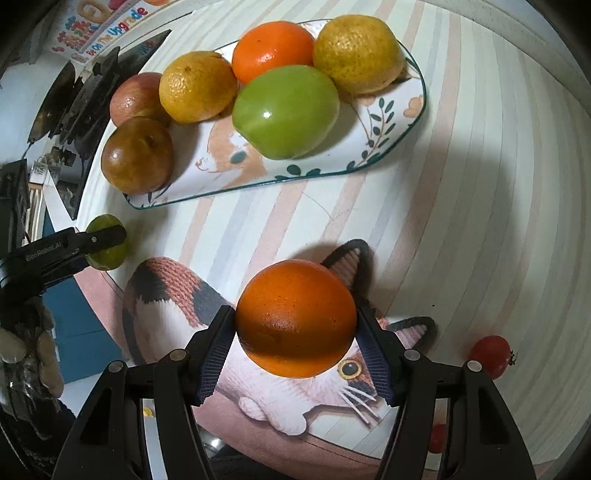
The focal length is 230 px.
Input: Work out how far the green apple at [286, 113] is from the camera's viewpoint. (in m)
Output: 0.096 m
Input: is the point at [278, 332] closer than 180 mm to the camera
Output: yes
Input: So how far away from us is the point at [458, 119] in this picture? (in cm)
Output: 11.3 cm
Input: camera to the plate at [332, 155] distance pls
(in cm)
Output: 12.5 cm
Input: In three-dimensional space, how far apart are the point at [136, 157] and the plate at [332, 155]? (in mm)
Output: 137 mm
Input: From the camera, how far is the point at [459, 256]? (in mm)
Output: 116 mm
